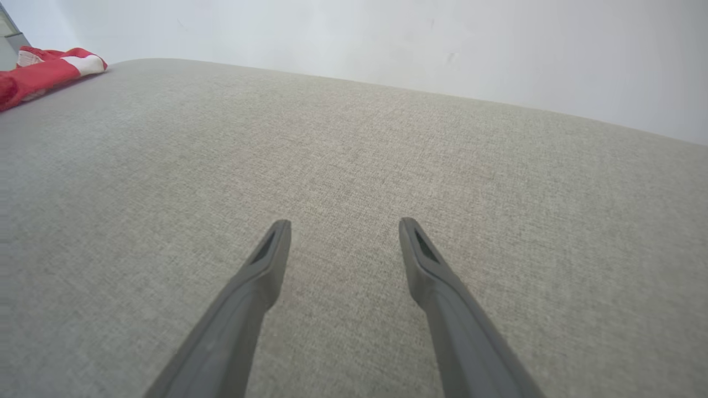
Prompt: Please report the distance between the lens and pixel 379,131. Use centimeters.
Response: 19 centimeters

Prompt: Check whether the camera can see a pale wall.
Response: Yes

